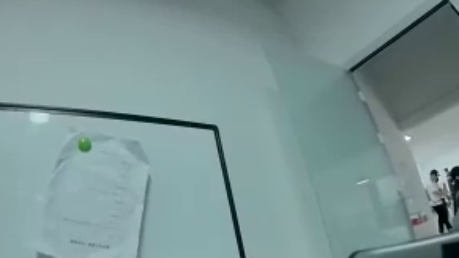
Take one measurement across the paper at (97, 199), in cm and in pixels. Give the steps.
Physical span: about 21.6 cm
Endpoints: (43, 193), (144, 206)
Span in the image = sqrt((144 - 43)^2 + (206 - 193)^2) = 102 px
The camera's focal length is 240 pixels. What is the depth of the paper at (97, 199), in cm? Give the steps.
Depth = focal length * physical span / span in the image = 240 * 21.6 / 102 = 50.8 cm
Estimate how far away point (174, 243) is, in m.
0.551
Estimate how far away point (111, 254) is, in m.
0.445
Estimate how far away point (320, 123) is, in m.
1.235
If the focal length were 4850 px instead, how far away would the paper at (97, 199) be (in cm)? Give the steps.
Depth = focal length * physical span / span in the image = 4850 * 21.6 / 102 = 1027.1 cm
